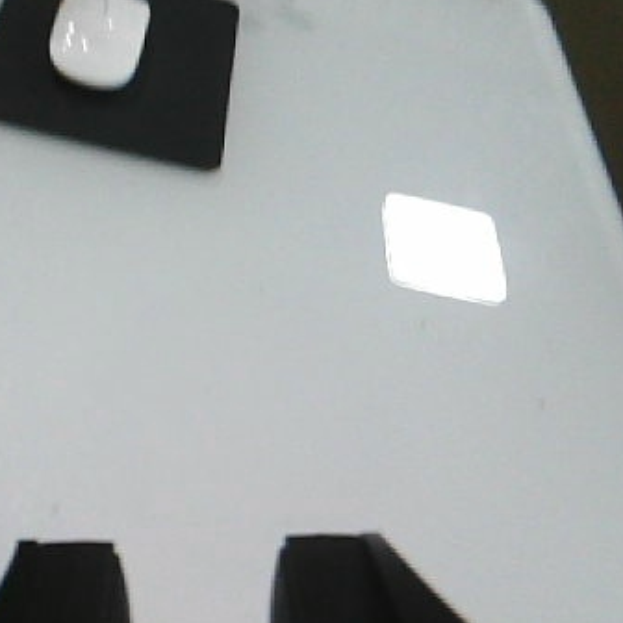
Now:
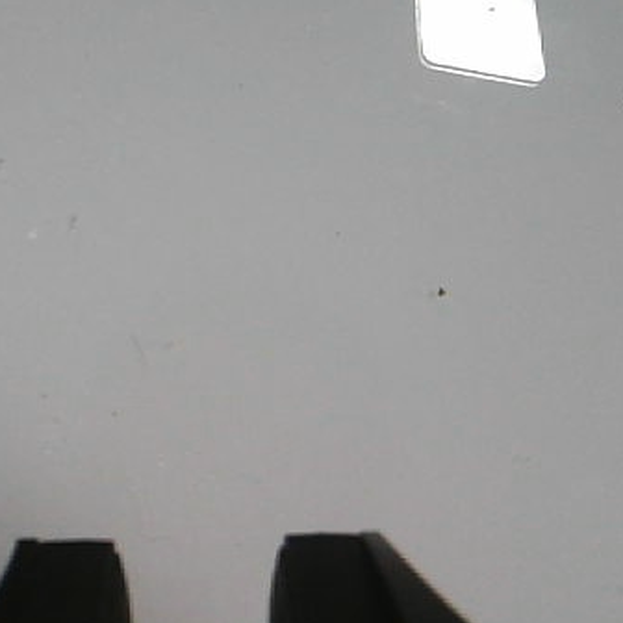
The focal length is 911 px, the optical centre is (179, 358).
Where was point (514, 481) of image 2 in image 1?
out of view
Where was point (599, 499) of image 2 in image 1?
out of view
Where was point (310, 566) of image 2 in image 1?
on the gripper
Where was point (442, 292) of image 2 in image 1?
hidden
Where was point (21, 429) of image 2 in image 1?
out of view
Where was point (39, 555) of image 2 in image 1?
on the gripper
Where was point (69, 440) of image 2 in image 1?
out of view
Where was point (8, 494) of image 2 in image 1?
out of view
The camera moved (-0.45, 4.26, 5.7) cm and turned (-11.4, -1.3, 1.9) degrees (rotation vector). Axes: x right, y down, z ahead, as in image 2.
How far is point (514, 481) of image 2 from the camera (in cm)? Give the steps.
In image 1: out of view, so can't triangulate
Depth by eye ≈ 33.9 cm
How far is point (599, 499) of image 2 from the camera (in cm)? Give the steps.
In image 1: out of view, so can't triangulate
Depth by eye ≈ 34.2 cm
